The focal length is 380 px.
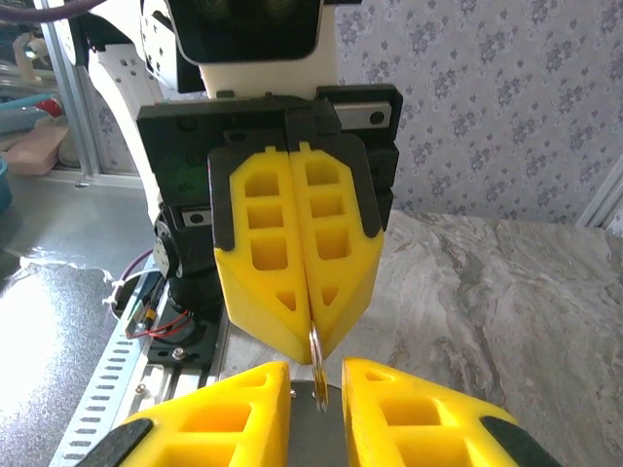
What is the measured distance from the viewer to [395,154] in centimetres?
16.4

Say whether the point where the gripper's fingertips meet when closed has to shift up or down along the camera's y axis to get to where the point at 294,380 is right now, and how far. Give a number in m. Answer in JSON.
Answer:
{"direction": "down", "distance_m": 0.124}

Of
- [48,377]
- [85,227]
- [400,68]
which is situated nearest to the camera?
[48,377]

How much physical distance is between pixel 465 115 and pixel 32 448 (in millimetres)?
746

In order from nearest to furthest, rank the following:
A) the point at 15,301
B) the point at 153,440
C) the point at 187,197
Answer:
the point at 153,440
the point at 187,197
the point at 15,301

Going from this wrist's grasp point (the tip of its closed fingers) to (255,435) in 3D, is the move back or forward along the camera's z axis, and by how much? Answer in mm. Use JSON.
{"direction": "back", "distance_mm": 33}

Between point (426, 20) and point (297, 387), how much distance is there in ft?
1.848

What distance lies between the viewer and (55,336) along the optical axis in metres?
0.425

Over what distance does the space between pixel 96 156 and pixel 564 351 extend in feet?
2.646

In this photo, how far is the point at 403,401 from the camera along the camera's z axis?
0.072m

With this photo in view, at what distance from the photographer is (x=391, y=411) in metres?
0.072

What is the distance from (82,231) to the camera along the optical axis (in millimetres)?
566

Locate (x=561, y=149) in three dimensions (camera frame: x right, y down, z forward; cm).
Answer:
(47.9, -16.3, 72.7)

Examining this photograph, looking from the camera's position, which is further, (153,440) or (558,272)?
(558,272)

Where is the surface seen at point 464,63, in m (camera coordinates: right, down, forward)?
(0.252, -0.283, 0.626)

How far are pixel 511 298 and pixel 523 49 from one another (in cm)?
40.5

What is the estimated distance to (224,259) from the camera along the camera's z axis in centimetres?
10.7

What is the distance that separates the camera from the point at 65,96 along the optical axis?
0.615 m

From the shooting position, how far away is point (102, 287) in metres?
0.487

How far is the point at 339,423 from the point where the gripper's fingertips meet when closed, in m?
0.325

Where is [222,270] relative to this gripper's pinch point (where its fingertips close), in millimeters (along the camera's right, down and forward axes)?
(-27, -25, 14)

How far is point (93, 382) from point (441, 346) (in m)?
0.398

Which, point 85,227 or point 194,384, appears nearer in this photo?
point 194,384

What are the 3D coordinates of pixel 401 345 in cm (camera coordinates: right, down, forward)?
(11.0, 13.9, 47.2)

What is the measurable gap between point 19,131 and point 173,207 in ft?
2.660

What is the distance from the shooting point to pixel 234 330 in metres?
0.461

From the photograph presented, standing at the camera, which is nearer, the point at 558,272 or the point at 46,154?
the point at 558,272
